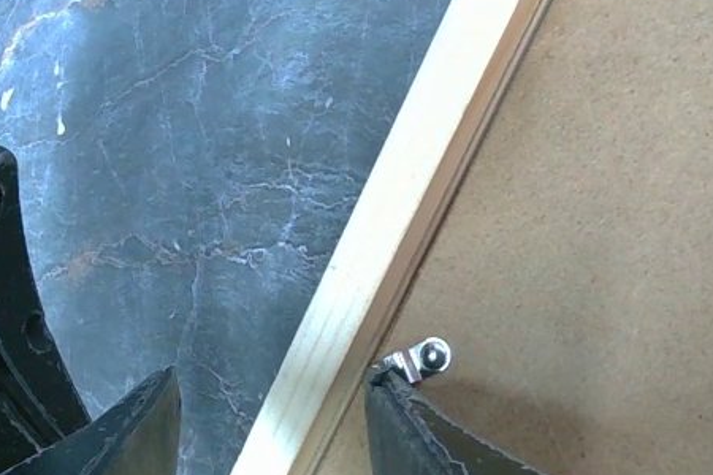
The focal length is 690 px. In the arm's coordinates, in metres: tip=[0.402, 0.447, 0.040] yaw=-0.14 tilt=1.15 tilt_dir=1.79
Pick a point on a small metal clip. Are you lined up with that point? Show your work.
Small metal clip: at (420, 361)
Where the gripper would land if lowered vertically: (313, 386)
Offset right in the picture ≈ 0.021 m
Offset up in the picture ≈ 0.006 m
Picture right, in the arm's axes = (cos(yaw), sin(yaw)) = (cos(-0.14), sin(-0.14)) = (0.990, -0.140)
Picture up, in the arm's axes = (-sin(yaw), cos(yaw)) = (0.140, 0.990)
Move = offset right × picture right + offset up × picture up = 0.021 × (0.990, -0.140) + 0.006 × (0.140, 0.990) = (0.022, 0.003) m
Goal = tip + move = (0.402, 0.447) + (0.022, 0.003) = (0.424, 0.450) m
Distance to move = √(0.022² + 0.003²) = 0.022 m
Lined up (within 0.02 m)? 0.022 ≥ 0.02, so no
